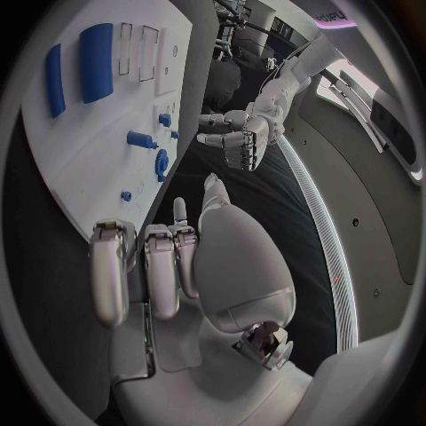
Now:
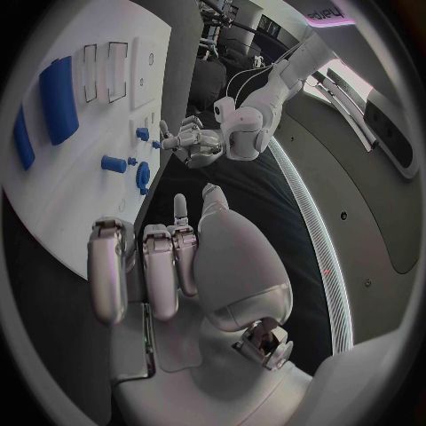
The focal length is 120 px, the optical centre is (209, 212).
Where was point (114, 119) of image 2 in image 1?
[141, 100]
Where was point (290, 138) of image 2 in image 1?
[303, 142]
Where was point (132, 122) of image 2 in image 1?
[156, 108]
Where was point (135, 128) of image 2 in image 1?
[158, 113]
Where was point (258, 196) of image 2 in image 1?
[270, 197]
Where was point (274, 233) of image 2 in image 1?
[285, 236]
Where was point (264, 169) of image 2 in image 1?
[277, 172]
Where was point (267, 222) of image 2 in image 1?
[278, 224]
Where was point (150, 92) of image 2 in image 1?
[172, 82]
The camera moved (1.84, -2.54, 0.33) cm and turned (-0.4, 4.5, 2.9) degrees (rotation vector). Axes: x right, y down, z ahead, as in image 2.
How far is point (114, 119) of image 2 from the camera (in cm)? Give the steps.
Match in image 1: (141, 100)
Lens distortion: too large to triangulate
Depth ~ 13.1 cm
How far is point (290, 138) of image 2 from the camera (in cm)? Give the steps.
Match in image 1: (303, 142)
Lens distortion: too large to triangulate
Depth ~ 175.6 cm
